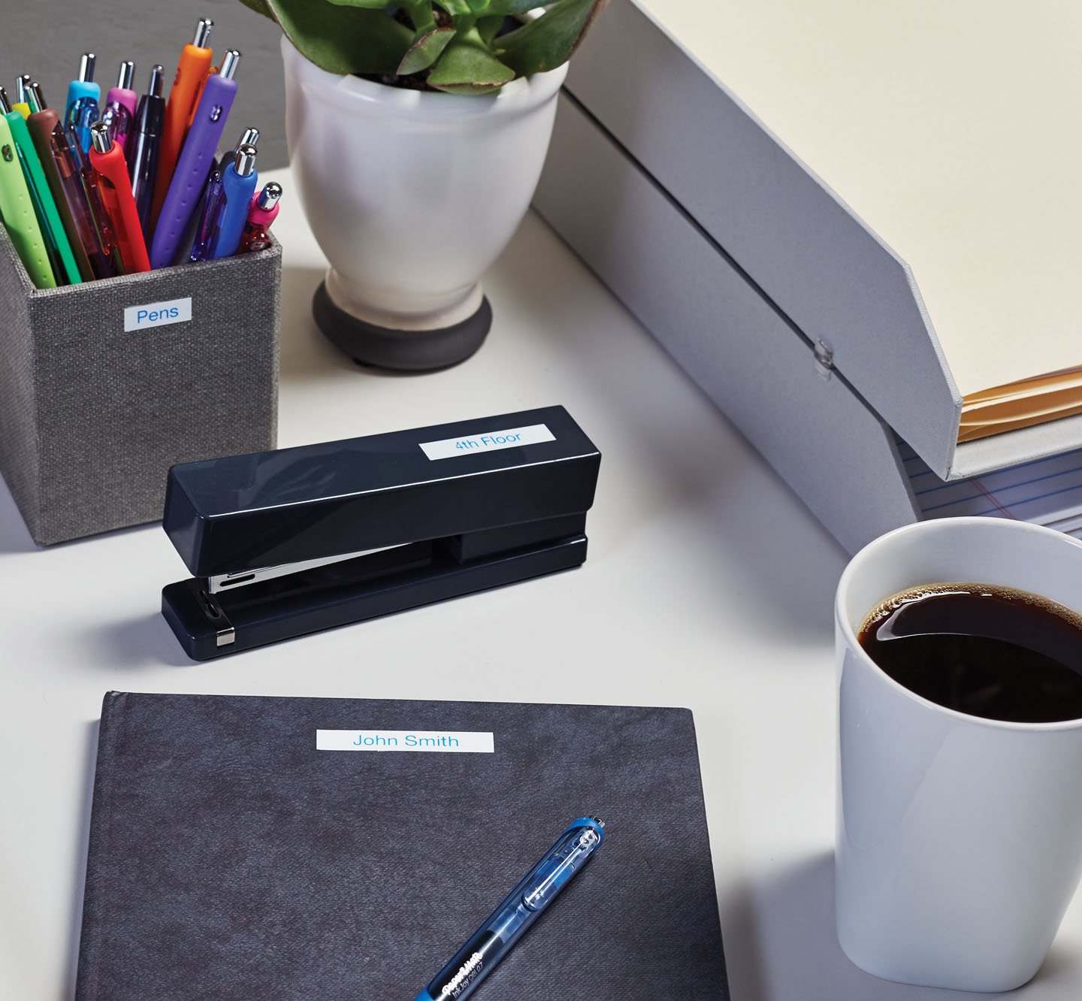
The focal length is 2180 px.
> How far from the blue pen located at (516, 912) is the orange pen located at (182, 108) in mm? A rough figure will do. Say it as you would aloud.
two hundred eighty-six millimetres
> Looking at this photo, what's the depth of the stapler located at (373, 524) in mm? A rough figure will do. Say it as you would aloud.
six hundred ninety-four millimetres
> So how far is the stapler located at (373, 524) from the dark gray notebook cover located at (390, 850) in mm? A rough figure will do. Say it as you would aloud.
one hundred eleven millimetres
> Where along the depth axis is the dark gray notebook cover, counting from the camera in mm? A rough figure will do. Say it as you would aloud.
six hundred thirty-six millimetres
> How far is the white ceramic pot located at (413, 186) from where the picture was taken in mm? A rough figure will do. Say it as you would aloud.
seven hundred fifty-four millimetres
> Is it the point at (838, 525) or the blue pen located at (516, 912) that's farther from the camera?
the point at (838, 525)
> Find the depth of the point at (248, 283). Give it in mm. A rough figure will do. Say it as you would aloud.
seven hundred fourteen millimetres
